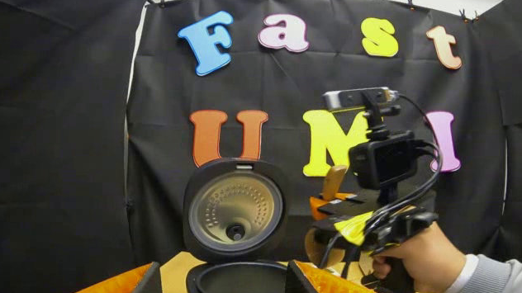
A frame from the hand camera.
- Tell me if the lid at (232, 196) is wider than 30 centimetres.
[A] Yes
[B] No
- B
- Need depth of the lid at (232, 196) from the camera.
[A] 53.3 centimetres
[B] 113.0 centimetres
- A
